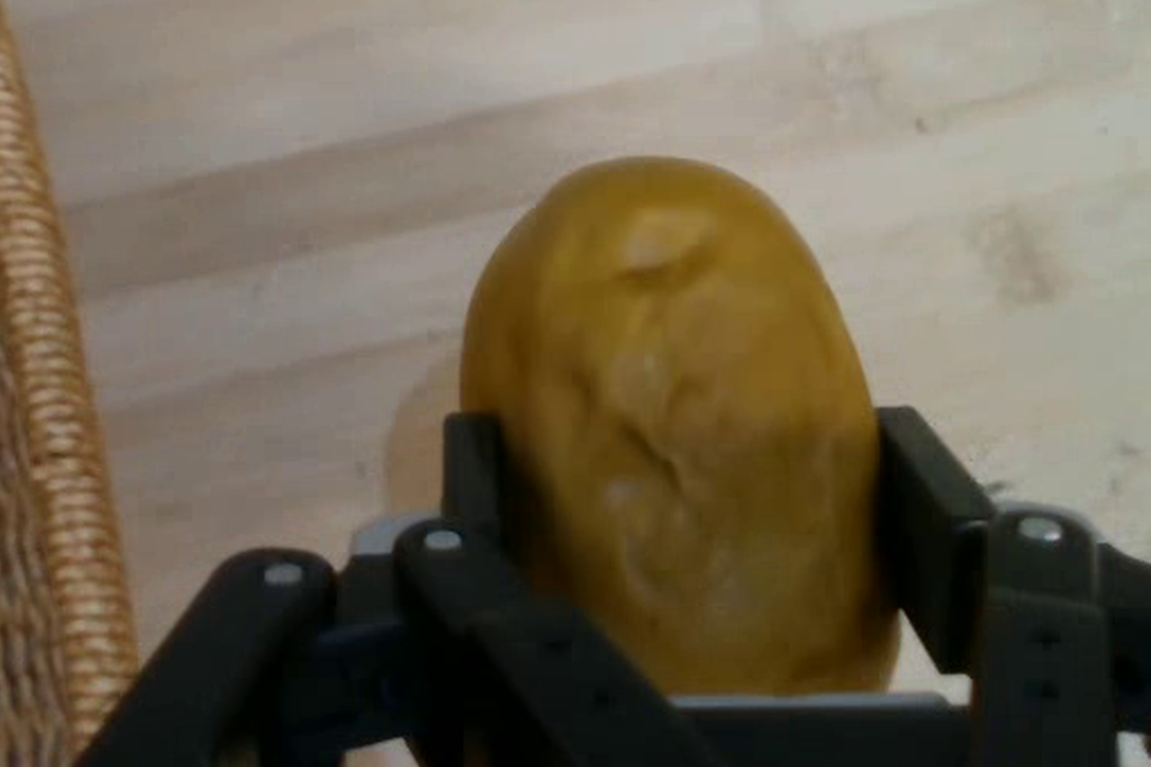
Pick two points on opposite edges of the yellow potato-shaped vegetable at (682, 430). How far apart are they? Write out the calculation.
Actual size ≈ 4.6 cm
Edges: (508, 449), (872, 411)
Size in pixels = sqrt((872 - 508)^2 + (449 - 411)^2) = 366 px
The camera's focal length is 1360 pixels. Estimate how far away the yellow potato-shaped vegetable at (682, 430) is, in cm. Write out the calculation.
Depth = focal length * actual size / size in pixels = 1360 * 4.6 / 366 = 17.1 cm
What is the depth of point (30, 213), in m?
0.22
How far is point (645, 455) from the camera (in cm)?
16.0
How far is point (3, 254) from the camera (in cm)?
22.0
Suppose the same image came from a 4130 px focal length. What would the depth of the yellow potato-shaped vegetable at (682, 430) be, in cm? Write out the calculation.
Depth = focal length * actual size / size in pixels = 4130 * 4.6 / 366 = 51.9 cm
